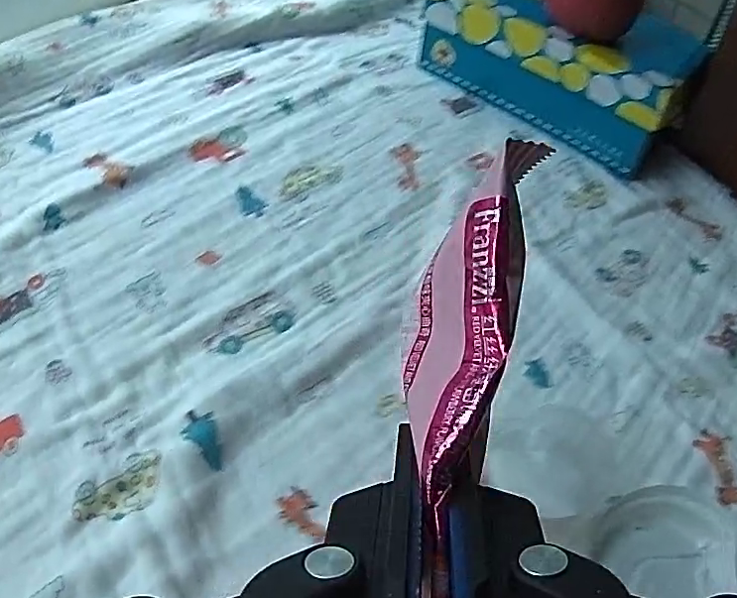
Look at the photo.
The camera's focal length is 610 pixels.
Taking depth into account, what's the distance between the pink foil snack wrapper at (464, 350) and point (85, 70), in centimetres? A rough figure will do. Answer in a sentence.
The pink foil snack wrapper at (464, 350) and point (85, 70) sit about 49 centimetres from each other.

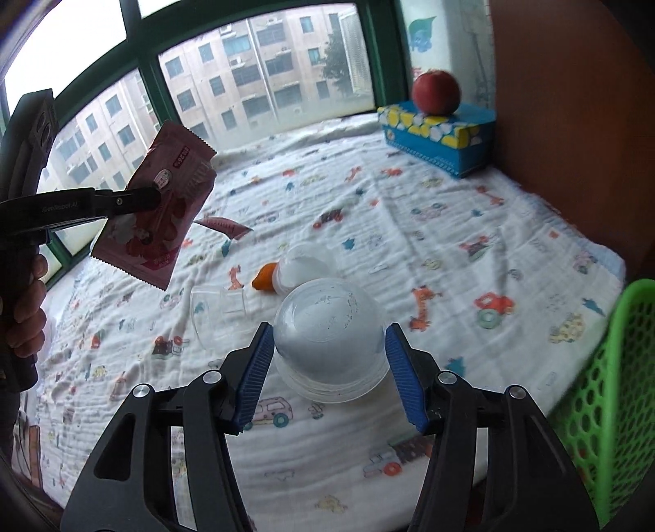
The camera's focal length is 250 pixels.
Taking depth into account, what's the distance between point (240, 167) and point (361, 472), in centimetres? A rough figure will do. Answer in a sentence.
Point (240, 167) and point (361, 472) sit about 64 centimetres from each other.

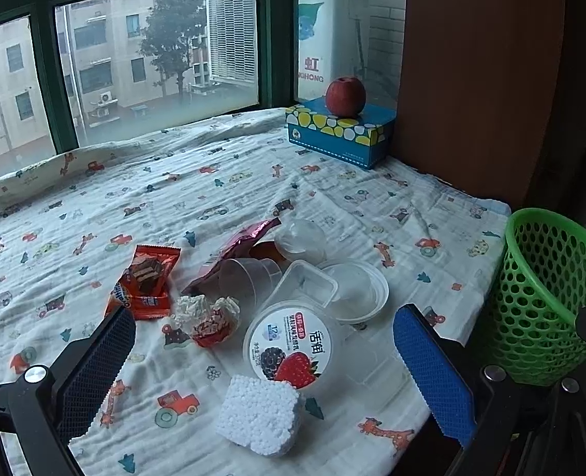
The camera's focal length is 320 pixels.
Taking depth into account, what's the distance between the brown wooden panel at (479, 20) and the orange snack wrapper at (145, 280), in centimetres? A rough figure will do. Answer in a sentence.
The brown wooden panel at (479, 20) and the orange snack wrapper at (145, 280) sit about 63 centimetres from each other.

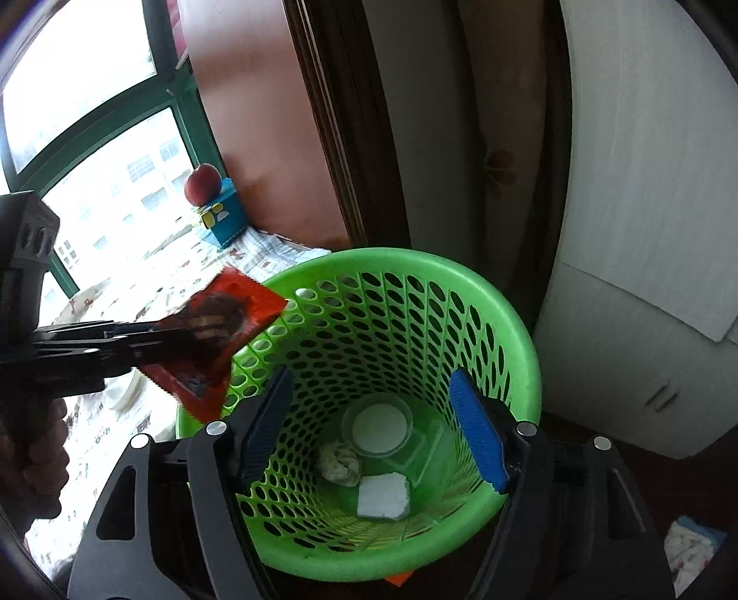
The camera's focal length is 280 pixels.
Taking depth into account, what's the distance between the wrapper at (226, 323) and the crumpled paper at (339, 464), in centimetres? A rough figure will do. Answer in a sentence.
The wrapper at (226, 323) and the crumpled paper at (339, 464) sit about 26 centimetres from each other.

